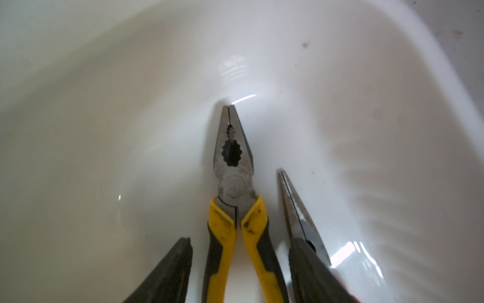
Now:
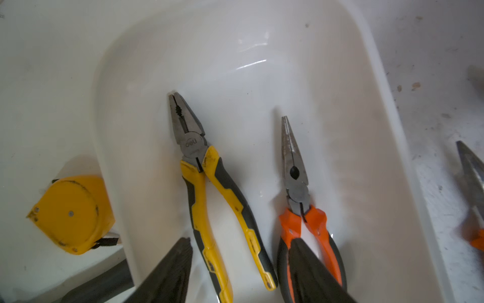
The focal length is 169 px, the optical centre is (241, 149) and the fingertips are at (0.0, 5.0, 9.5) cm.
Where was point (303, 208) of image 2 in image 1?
out of view
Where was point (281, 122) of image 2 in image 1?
[279, 180]
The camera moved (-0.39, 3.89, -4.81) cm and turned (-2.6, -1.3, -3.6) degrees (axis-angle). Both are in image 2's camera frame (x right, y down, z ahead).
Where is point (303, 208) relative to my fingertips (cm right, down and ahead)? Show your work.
In image 1: out of view, so can't triangulate
Depth ≈ 13.9 cm
Right of the camera ≈ 5.1 cm
Down from the camera ≈ 4.5 cm
Offset = (right, down, depth) − fingertips = (5.1, 4.5, 13.9) − (0.0, 5.0, 9.5) = (5.1, -0.5, 4.4) cm
Between the fingers? no
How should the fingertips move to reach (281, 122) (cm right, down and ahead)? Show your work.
In image 1: (279, 180)
Lens distortion: small
With the camera's turn undone = (279, 180) rotated by (2.6, 1.3, 3.6) degrees = (281, 175)
Parallax in y = 175 − 122 = 53 px
Pixels from centre = 175 − 149 = 26 px
Depth = (focal length × move down − pixels from centre × move ahead) / parallax = (169 × 3.89 − 26 × (-4.81)) / 53 = (657.41 − (-125.06)) / 53 = 782.47 / 53 = 14.8 cm
Right of the camera ≈ 3.5 cm
Down from the camera ≈ -2.2 cm
Offset = (right, down, depth) − fingertips = (3.5, -2.2, 14.8) − (0.0, 5.0, 9.5) = (3.5, -7.2, 5.3) cm
Between the fingers? no
